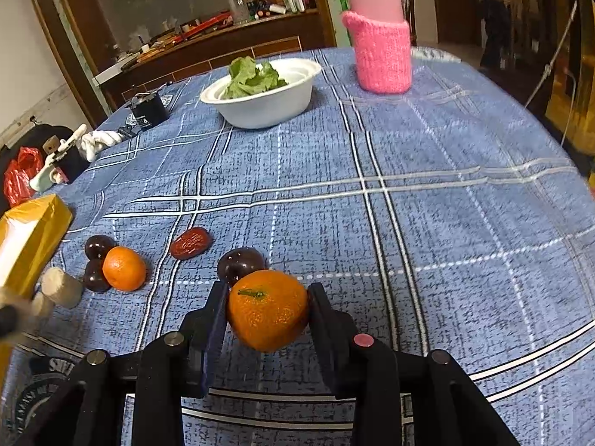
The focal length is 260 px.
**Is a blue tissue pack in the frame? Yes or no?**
No.

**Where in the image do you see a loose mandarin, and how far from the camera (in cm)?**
x=123, y=269, 16 centimetres

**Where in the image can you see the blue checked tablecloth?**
x=441, y=224

